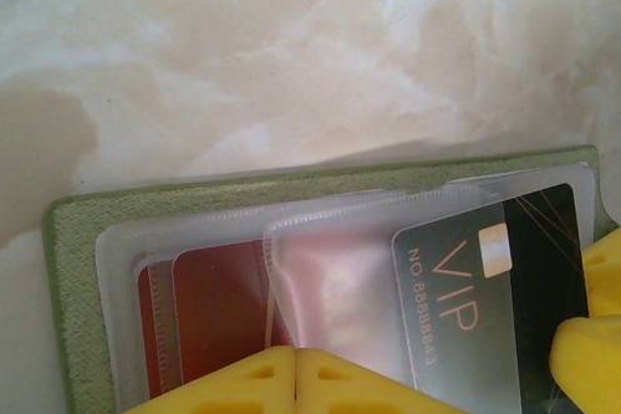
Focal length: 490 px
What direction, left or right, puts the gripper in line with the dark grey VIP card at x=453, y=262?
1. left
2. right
2. right
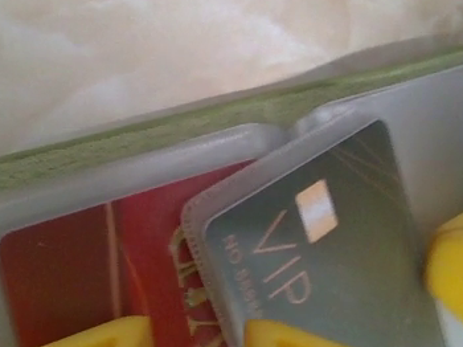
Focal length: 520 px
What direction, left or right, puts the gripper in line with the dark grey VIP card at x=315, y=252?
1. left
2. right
2. right
